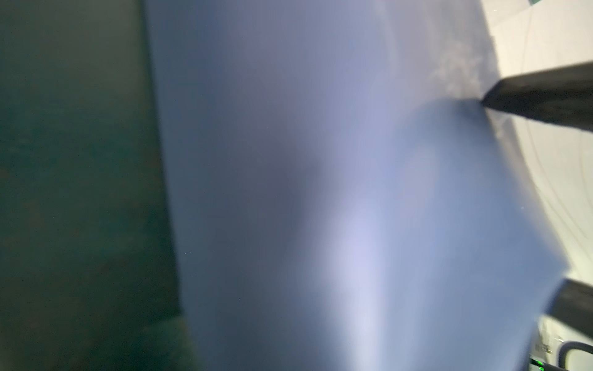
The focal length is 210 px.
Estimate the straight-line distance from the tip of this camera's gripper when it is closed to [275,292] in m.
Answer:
0.04

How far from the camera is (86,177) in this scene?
67mm

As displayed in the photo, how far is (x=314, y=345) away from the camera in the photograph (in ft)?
0.20

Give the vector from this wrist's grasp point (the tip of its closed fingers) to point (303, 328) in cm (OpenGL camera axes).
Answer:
(0.4, 1.1, 3.5)

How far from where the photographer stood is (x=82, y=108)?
0.224 feet

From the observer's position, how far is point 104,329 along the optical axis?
0.06 m

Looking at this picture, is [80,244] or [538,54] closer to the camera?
[80,244]

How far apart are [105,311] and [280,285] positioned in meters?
0.06

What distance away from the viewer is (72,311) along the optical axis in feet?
0.20

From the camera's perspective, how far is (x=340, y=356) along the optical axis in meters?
0.06

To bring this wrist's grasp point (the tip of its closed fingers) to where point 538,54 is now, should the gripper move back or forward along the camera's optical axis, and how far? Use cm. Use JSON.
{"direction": "forward", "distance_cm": 33.1}

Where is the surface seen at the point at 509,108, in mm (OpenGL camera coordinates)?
(62, 19, -60)

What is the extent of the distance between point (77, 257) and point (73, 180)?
0.89 inches

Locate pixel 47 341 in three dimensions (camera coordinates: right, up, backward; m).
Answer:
(-0.068, -0.042, -0.057)

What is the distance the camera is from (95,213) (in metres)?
0.07

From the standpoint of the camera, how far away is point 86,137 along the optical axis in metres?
0.07

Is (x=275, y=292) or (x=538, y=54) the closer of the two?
(x=275, y=292)

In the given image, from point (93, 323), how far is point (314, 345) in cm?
6.7

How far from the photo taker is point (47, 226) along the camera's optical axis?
61 millimetres

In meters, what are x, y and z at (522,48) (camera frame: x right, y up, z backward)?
(0.486, 0.259, -0.439)
